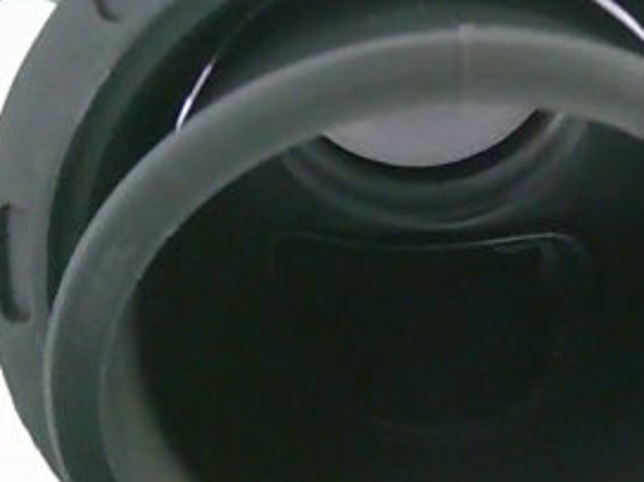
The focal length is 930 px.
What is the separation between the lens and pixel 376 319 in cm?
11.3

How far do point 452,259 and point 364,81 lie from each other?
2.08 inches

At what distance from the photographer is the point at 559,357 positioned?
11.0cm

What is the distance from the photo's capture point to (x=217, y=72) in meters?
0.08

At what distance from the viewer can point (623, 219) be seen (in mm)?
103

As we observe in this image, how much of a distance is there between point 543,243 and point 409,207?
0.02 meters

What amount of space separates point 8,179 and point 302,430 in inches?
1.72

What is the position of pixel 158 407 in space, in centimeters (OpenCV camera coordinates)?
(-1.5, 1.5, 8.8)

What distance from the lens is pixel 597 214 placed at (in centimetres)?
10.7

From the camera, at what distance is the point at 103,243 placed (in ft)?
0.22

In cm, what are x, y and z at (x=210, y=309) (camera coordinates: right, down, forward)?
(-1.2, 0.7, 10.2)

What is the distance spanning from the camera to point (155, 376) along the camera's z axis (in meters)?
0.09

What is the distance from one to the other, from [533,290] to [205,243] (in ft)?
0.13

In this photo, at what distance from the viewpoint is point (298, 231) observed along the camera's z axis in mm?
115

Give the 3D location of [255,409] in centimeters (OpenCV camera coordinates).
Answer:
(-0.7, 1.8, 10.2)

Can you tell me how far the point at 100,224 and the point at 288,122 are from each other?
15 mm

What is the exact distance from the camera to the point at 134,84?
76 millimetres
